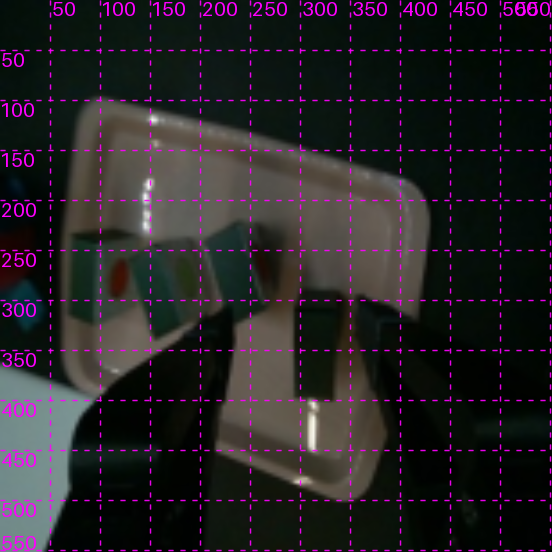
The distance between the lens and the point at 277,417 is 0.236 metres.
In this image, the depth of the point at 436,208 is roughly 0.207 metres.
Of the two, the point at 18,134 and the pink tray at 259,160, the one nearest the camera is the pink tray at 259,160.
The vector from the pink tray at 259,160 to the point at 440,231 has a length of 0.119 metres.
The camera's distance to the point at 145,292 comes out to 0.215 metres.
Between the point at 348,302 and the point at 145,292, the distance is 0.130 metres.
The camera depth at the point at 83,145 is 0.247 metres.
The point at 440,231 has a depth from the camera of 0.208 metres.
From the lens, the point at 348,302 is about 0.218 metres away.
